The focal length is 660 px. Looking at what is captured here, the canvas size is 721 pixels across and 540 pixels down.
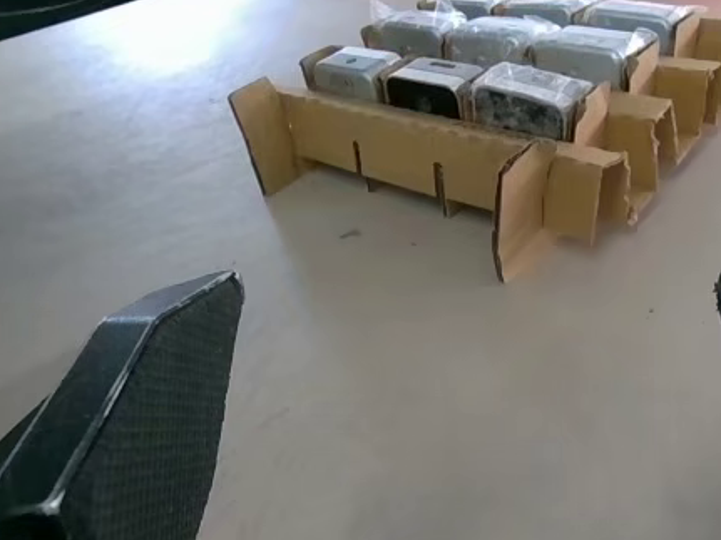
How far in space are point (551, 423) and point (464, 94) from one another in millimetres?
142

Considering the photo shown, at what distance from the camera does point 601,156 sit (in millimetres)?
220

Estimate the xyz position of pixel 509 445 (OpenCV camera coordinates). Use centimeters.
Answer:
(3.9, 4.6, 17.3)

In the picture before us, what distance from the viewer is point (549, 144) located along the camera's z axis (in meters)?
0.224

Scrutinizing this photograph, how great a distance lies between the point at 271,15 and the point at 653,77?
383mm

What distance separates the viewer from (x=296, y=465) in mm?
184

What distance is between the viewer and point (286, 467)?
185 mm

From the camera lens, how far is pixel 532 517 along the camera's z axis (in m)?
0.154

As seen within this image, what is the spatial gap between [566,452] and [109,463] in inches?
5.10

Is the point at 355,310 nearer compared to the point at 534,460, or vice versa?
the point at 534,460

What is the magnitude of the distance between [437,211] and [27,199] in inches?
8.76

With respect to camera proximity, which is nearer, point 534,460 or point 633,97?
point 534,460

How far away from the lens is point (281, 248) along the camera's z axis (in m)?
0.277

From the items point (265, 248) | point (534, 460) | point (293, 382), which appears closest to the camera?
point (534, 460)

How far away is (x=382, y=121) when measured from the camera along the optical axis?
0.278m

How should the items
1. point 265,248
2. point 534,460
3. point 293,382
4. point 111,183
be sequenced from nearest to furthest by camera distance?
point 534,460
point 293,382
point 265,248
point 111,183

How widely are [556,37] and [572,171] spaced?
87mm

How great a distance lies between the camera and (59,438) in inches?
2.50

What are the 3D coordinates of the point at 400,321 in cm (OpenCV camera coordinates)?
(1.4, 1.7, 22.3)

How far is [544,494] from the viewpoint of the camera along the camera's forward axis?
0.520 ft

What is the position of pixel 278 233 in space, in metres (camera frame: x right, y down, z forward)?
(-0.034, -0.016, 0.287)

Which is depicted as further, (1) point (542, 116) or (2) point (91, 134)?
(2) point (91, 134)

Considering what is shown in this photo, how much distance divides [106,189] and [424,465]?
0.249m
